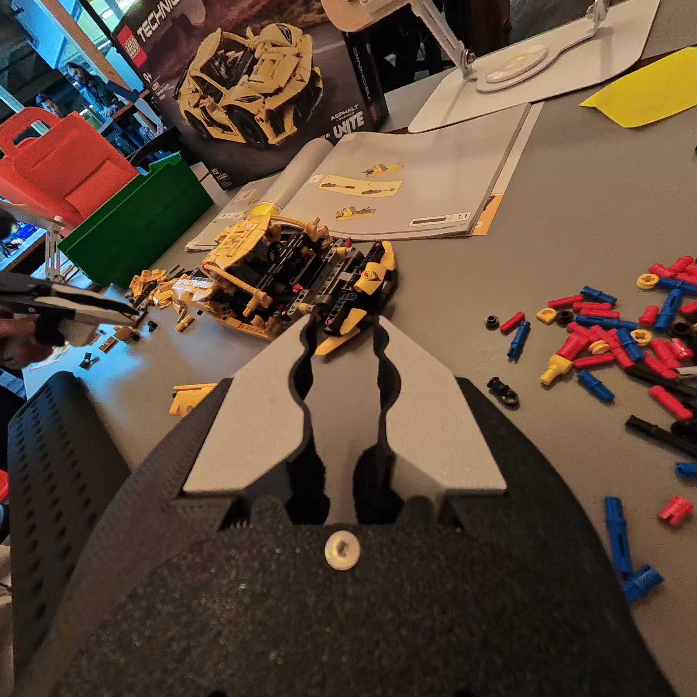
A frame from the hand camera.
Query: How far away does the spot at pixel x=140, y=104 sit from the point where this was shot?
Result: 2.740 meters
Query: Depth to the spot at pixel x=100, y=13, please.
Result: 4.138 meters
Query: Range to the spot at pixel x=300, y=96?
Result: 0.433 meters
Query: Could you estimate how far the spot at pixel x=274, y=125 is from the camera?
Result: 0.483 meters
Query: whats closer to the camera the spot at pixel x=489, y=475 or the spot at pixel x=126, y=83
Result: the spot at pixel x=489, y=475
Query: depth from camera for the spot at pixel x=640, y=594
Result: 0.097 meters
